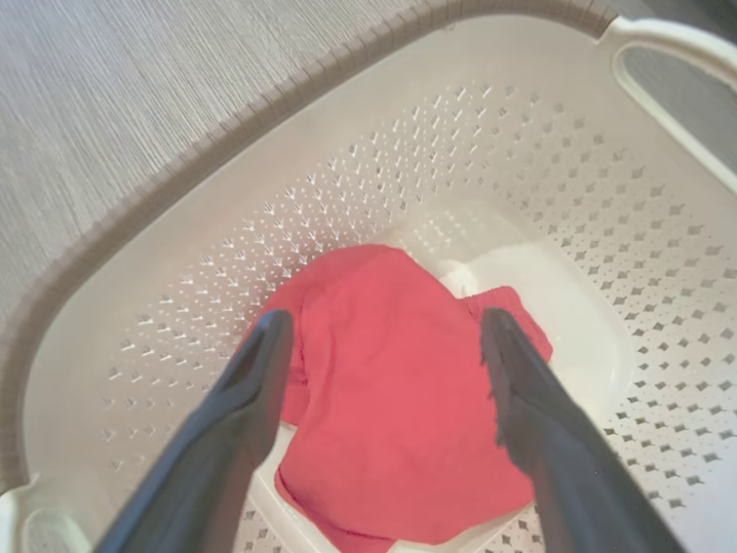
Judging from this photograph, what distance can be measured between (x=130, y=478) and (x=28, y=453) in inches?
1.95

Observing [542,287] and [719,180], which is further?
[542,287]

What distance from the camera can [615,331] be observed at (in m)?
0.29

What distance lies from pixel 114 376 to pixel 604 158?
0.781ft

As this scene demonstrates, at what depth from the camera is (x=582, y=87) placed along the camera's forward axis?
0.658ft

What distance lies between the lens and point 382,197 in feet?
0.85

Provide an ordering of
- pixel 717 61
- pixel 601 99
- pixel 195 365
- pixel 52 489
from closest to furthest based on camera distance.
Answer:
pixel 717 61 → pixel 52 489 → pixel 601 99 → pixel 195 365

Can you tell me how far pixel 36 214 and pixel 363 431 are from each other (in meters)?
0.30

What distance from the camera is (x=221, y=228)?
0.656 feet

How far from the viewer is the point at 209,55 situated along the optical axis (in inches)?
15.50

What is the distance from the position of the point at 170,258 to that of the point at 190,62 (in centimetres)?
26.9

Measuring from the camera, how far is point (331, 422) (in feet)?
0.86

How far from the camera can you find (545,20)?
180mm

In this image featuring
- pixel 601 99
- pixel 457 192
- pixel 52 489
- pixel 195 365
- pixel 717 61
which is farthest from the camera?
pixel 457 192

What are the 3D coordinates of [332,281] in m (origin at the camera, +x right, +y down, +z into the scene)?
(-0.020, 0.003, 0.272)

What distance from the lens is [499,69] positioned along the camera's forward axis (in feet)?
0.68

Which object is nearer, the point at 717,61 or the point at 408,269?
the point at 717,61

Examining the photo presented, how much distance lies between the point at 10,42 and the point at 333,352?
1.315 ft

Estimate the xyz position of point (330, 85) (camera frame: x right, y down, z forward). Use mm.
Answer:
(-14, -72, 180)

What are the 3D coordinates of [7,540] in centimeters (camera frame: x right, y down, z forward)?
(-11.0, 8.1, 15.0)

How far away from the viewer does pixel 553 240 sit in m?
0.30

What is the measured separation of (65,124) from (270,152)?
0.955 ft

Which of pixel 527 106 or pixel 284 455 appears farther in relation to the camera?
pixel 284 455
